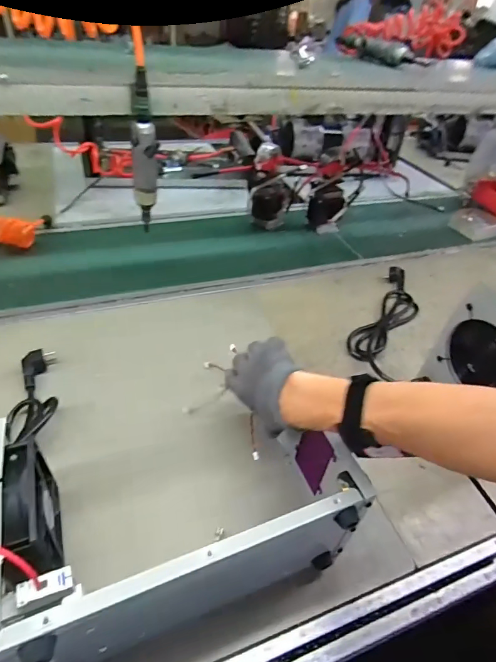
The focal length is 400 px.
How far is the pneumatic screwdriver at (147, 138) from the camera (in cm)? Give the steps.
Edges: (143, 66), (148, 230)
Actual span across the view ~ 27.8 cm
Span in pixels = sqrt((148 - 143)**2 + (230 - 66)**2) = 164 px
Distance = focal length * actual span / span in pixels = 400 * 27.8 / 164 = 67.8 cm
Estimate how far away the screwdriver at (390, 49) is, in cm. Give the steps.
Edges: (337, 43), (431, 62)
Actual span across the view ~ 21.4 cm
Span in pixels = sqrt((431 - 337)**2 + (62 - 43)**2) = 96 px
Distance = focal length * actual span / span in pixels = 400 * 21.4 / 96 = 89.2 cm
